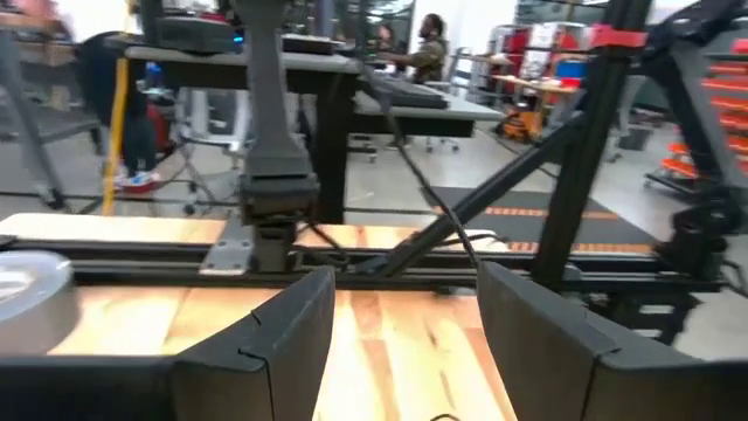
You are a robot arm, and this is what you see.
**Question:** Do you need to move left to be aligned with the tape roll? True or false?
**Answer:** True

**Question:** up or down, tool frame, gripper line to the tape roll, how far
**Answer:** Looks like 138 mm down.

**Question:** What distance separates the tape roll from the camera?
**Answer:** I'd say 332 mm.

